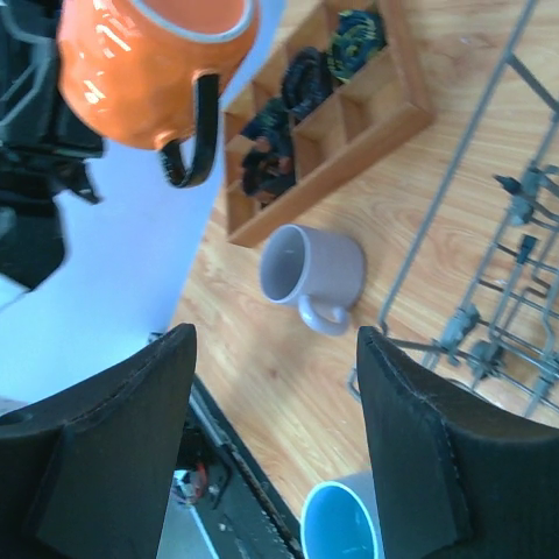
1. Taking x to grow rightward, would the offset dx = x_centre - x_object for the orange mug be negative or positive?
positive
2. Reading the image from its left edge, does the cup come later than the orange mug?
yes
3. Which of the orange mug or the cup would a ball rolled straight from the camera at constant speed hit first, if aimed at each in turn?
the orange mug
4. Moving at the same steady speed straight from the camera, which could the gripper reach last, the orange mug or the cup?
the cup
